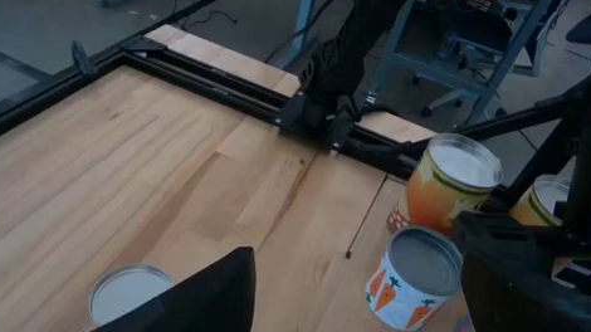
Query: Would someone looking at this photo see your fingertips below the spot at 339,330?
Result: No.
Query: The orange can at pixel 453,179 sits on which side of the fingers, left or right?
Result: Confirmed: right.
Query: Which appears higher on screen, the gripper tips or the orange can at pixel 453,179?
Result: In the shot, the orange can at pixel 453,179 appears higher than the gripper tips.
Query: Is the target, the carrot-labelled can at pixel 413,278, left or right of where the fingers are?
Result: Right, that's it.
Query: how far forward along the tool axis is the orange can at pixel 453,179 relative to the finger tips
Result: Roughly 22.1 cm.
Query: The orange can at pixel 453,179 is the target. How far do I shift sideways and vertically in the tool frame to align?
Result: In the gripper frame, pointing the fingers straight at the orange can at pixel 453,179 calls for a shift of 9.1 cm to the right and 4.2 cm down.
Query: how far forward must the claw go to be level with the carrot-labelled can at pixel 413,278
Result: About 16.8 cm, forward only.
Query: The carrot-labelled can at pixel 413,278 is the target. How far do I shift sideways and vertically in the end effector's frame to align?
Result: The gripper should go 5.2 cm to the right and 10.3 cm down.
